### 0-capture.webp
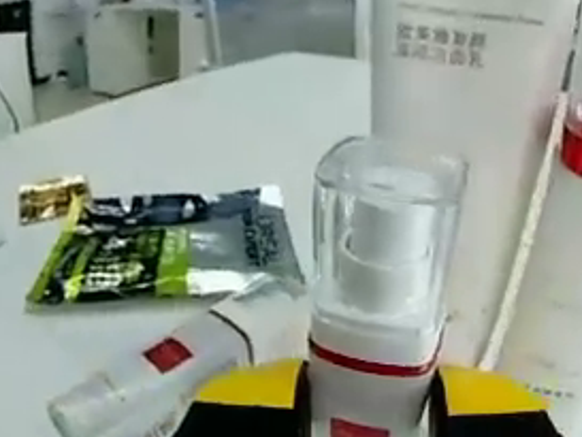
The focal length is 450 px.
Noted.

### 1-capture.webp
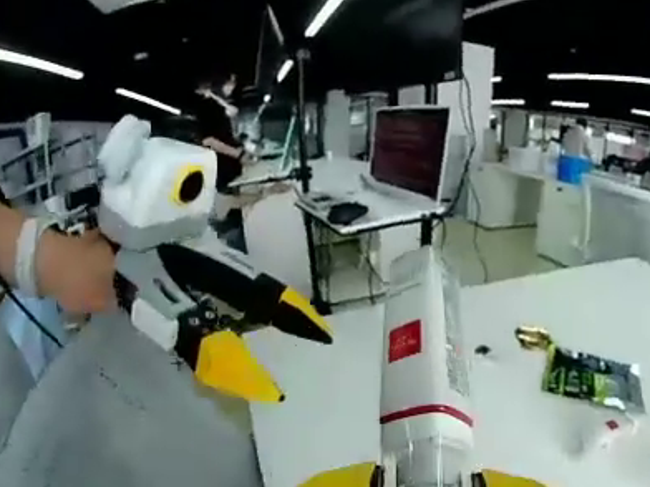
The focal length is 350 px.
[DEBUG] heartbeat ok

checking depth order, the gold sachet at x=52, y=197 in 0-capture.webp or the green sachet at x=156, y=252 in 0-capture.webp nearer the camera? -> green sachet
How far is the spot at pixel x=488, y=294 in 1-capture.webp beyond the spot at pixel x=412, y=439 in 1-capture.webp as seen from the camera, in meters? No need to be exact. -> 0.54
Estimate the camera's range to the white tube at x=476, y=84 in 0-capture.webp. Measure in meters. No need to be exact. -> 0.10
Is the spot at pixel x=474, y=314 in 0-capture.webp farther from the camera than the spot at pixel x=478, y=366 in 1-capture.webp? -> nope
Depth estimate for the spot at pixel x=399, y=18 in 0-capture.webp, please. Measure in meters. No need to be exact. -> 0.10
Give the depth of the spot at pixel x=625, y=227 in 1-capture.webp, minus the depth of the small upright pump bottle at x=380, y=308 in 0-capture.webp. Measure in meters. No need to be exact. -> 0.79
